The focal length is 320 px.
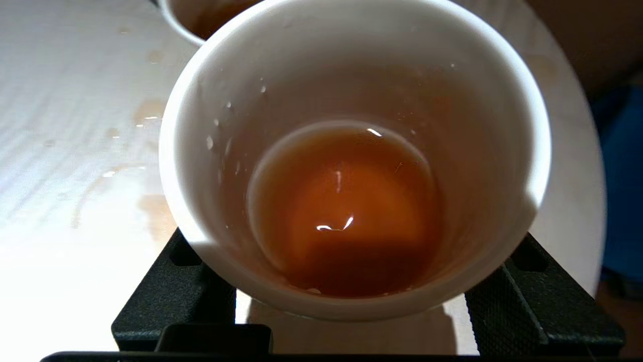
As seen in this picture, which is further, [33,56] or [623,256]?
[623,256]

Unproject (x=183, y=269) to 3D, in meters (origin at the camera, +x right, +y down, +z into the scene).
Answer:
(-0.033, 0.020, 0.075)

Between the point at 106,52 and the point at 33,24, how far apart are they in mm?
67

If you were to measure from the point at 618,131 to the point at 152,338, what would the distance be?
62.9 cm

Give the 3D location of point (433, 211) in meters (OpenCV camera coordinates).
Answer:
(0.037, 0.009, 0.107)

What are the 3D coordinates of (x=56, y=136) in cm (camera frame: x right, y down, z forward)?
(-18.5, -3.2, 22.2)

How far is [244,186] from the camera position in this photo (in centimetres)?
10.1

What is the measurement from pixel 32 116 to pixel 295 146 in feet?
0.750

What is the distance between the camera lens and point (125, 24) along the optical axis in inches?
10.52

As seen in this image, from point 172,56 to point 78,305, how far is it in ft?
0.620

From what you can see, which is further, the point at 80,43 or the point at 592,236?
the point at 80,43

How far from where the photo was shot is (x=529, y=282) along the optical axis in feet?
0.227

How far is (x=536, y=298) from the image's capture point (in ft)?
0.217

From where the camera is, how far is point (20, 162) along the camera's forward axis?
0.212 meters

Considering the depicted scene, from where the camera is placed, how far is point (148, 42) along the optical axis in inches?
10.33

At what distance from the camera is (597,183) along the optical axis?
0.227 metres

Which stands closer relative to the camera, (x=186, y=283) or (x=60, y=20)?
(x=186, y=283)

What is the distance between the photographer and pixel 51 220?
7.86 inches

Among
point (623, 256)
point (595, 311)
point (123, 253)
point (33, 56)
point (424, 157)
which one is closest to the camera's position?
point (595, 311)

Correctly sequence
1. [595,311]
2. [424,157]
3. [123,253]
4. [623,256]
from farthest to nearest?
1. [623,256]
2. [123,253]
3. [424,157]
4. [595,311]

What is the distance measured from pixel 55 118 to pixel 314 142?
22.0 cm

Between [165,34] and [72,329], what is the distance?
0.735 feet

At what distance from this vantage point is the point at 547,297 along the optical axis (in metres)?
0.066
